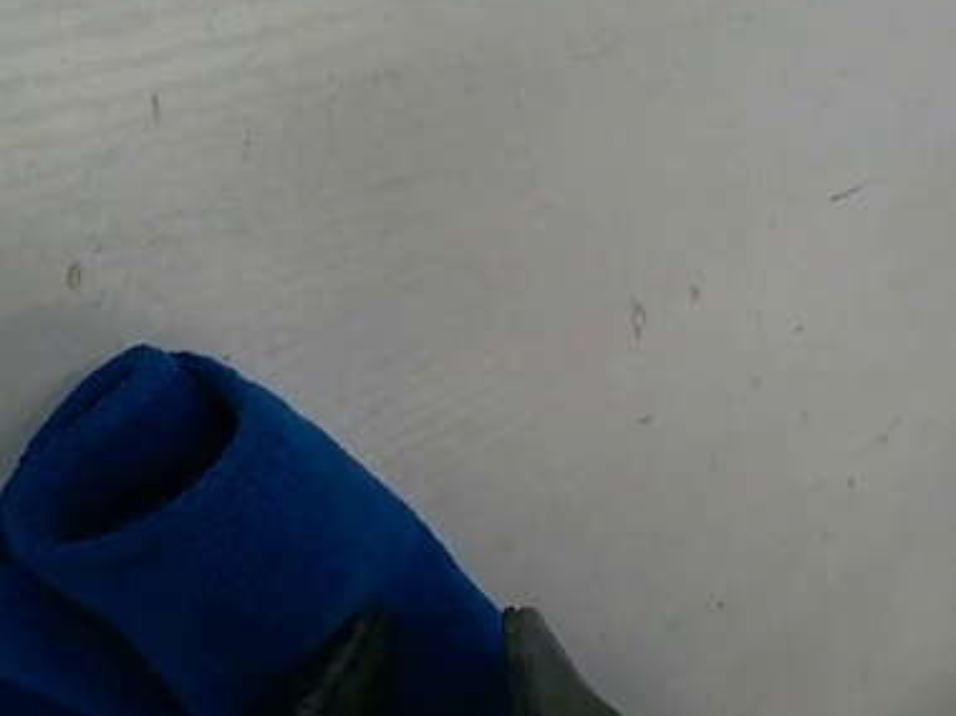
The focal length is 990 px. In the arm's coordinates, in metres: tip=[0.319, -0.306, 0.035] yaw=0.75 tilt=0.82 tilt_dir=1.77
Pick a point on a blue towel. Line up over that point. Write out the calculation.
Blue towel: at (177, 538)
Spot straight below the gripper: (443, 620)
Gap right in the picture ≈ -0.039 m
Gap up in the picture ≈ 0.017 m
Picture right, in the arm's axes = (cos(yaw), sin(yaw)) = (cos(0.75), sin(0.75)) = (0.732, 0.682)
Picture up, in the arm's axes = (-sin(yaw), cos(yaw)) = (-0.682, 0.732)
Move = gap right · picture right + gap up · picture up = -0.039 · (0.732, 0.682) + 0.017 · (-0.682, 0.732) = (-0.040, -0.014) m
Target = tip + move = (0.319, -0.306) + (-0.040, -0.014) = (0.279, -0.320) m
Distance to move = √((-0.040)² + (-0.014)²) = 0.042 m
Lined up before the move (within 0.02 m)? 0.042 ≥ 0.02, so no
